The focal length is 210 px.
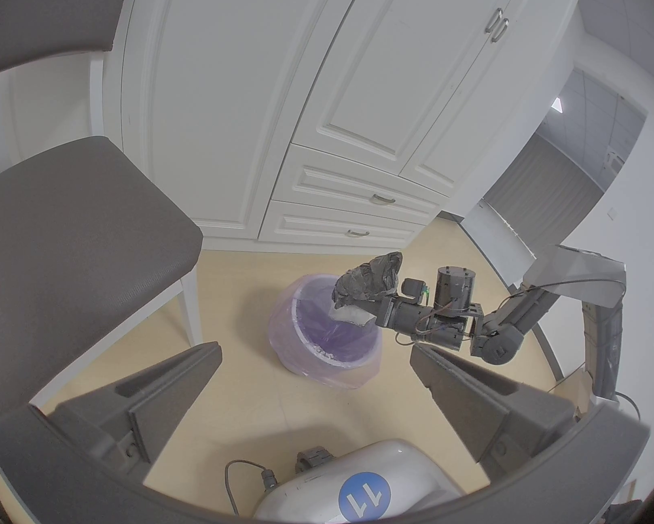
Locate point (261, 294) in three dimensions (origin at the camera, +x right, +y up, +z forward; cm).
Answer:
(-21.9, -11.2, 68.3)

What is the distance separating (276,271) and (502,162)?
2450mm

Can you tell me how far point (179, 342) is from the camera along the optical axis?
47.2cm

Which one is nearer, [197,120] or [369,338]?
[197,120]

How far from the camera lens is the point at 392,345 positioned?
793mm

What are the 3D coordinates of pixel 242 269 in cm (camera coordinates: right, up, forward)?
(-29.7, -3.1, 70.4)

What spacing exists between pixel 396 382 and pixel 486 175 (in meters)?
2.188

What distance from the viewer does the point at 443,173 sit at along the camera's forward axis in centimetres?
72.9

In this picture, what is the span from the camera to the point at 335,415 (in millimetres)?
541

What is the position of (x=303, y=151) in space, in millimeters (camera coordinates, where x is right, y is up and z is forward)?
(-60, 285, 493)

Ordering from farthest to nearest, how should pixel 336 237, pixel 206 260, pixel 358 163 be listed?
pixel 336 237 → pixel 206 260 → pixel 358 163

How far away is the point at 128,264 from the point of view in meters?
0.150

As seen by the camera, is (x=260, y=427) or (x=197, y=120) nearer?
(x=197, y=120)

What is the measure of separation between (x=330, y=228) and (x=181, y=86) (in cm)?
63.6

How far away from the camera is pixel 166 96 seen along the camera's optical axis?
0.271 metres

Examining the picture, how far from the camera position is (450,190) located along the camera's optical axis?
0.837 m

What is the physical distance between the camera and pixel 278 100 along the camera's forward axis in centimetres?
36.8

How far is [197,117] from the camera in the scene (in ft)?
1.098

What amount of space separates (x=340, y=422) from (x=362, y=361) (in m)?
0.273

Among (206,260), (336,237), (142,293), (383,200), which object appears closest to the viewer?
(142,293)

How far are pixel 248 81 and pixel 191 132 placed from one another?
0.551 feet

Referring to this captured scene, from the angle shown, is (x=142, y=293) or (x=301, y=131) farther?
(x=301, y=131)

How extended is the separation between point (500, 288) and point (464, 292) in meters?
2.081
